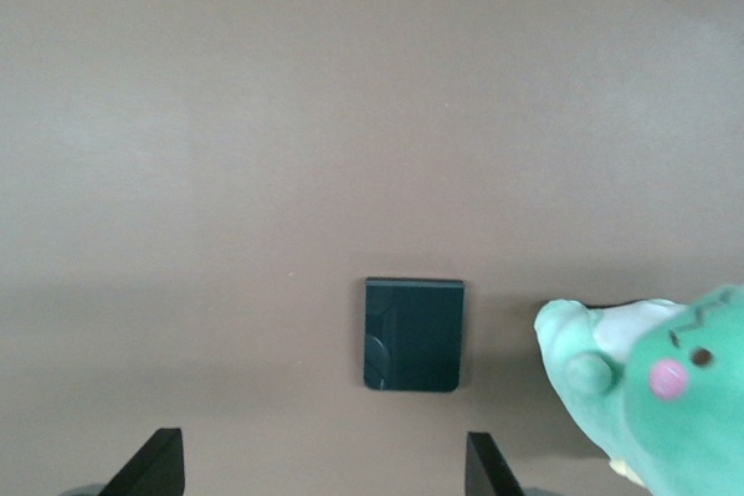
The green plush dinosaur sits 0.16 m from the gripper's fingertips.
